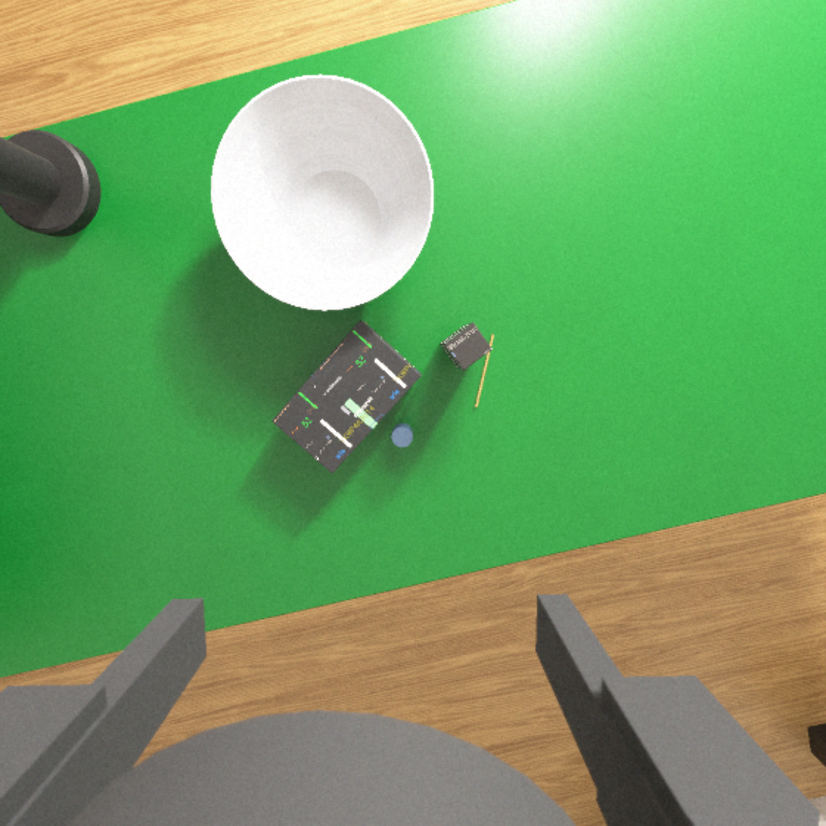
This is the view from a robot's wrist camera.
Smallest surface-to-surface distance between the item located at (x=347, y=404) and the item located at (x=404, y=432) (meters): 0.02
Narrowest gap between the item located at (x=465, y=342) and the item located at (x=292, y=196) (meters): 0.07
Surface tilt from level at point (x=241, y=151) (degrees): 56
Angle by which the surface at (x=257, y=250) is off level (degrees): 55
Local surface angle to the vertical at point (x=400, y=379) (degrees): 90
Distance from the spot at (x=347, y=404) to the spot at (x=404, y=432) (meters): 0.07
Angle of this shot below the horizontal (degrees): 82
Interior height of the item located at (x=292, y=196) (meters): 0.07
